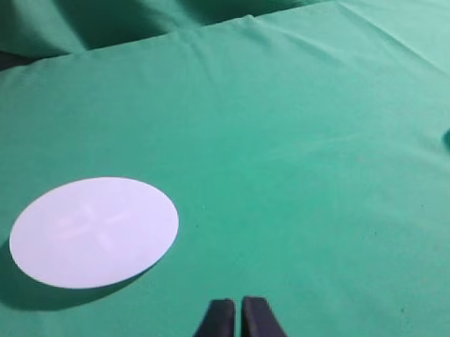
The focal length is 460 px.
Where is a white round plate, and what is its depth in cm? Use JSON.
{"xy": [93, 232], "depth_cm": 34.2}
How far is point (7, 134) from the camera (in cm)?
48.9
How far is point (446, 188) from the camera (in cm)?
34.3
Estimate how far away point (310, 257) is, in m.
0.31
